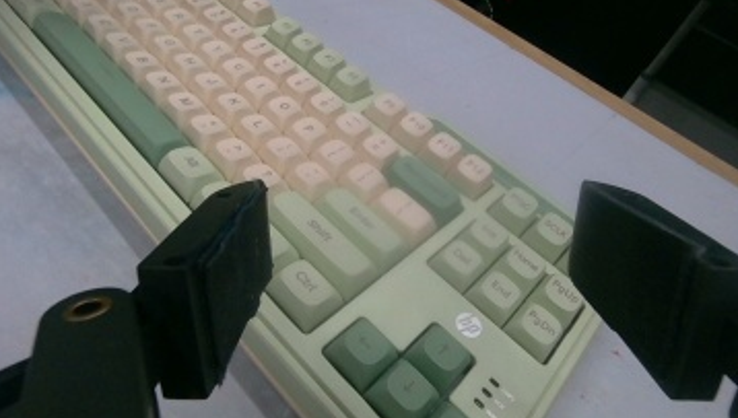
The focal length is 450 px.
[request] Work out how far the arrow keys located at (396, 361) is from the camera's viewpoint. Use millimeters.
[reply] The arrow keys located at (396, 361) sits about 147 millimeters away.
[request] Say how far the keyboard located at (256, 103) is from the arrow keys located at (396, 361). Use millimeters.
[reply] 141 millimeters
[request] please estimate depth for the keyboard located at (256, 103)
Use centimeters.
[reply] Maybe 22.1 centimeters.
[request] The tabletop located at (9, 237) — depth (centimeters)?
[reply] 17.0 centimeters, roughly.
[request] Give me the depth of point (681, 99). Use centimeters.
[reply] About 139.9 centimeters.
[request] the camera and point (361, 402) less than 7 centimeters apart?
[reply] Nope
